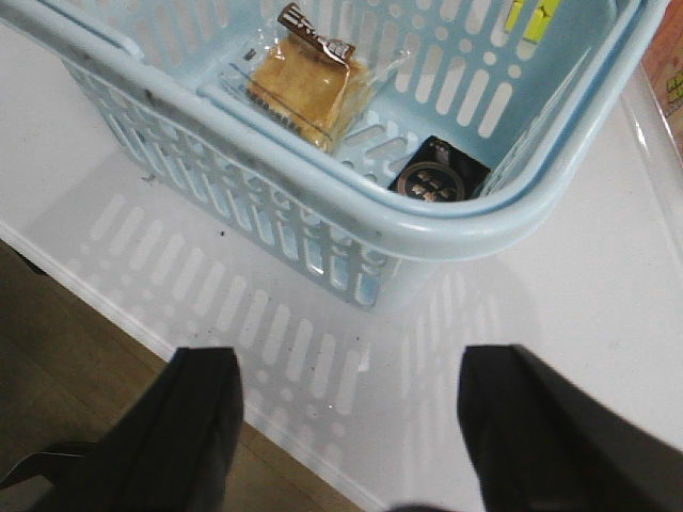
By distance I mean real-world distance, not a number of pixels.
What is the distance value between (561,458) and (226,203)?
29.0 cm

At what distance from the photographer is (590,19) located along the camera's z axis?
28.9cm

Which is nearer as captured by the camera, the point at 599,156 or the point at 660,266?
the point at 660,266

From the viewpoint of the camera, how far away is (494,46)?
35.3 centimetres

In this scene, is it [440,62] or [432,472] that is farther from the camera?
[440,62]

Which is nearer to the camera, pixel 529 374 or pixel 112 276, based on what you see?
pixel 529 374

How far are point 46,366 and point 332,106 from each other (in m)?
1.052

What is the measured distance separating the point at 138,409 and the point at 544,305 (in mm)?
342

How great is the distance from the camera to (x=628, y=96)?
47.4 centimetres

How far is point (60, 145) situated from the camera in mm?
416

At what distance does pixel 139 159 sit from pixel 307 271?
0.486 ft

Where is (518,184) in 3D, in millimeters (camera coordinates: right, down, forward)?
(67, -22, 197)

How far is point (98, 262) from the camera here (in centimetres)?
37.4

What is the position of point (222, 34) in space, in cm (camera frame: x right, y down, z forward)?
(-9.9, -17.8, 45.1)

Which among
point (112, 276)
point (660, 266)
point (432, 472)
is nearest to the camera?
point (432, 472)

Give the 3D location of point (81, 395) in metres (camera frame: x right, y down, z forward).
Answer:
(-0.542, 0.320, 1.121)

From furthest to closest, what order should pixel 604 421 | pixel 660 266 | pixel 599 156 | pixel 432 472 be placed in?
pixel 599 156
pixel 660 266
pixel 432 472
pixel 604 421

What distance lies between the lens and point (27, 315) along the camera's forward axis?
119.1 cm

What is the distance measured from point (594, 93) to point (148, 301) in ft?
0.969

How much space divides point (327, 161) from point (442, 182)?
204mm

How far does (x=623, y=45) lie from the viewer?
23.7cm

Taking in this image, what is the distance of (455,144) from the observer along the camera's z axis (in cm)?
42.7

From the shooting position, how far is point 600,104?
8.56 inches
